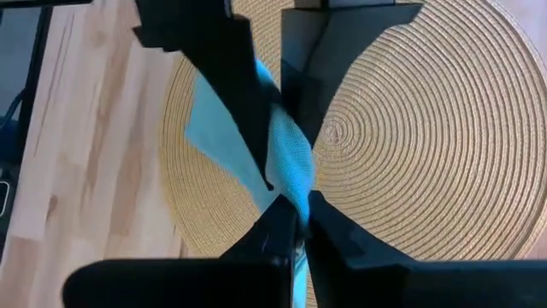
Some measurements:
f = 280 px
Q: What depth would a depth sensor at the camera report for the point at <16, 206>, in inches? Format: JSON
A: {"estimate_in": 13.1}
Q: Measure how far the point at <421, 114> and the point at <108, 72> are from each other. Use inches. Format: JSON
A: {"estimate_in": 13.5}
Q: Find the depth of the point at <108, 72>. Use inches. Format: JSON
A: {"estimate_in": 12.8}
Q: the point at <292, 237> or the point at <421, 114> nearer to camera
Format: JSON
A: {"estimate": "point at <292, 237>"}
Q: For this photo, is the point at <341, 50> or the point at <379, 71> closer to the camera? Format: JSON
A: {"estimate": "point at <341, 50>"}
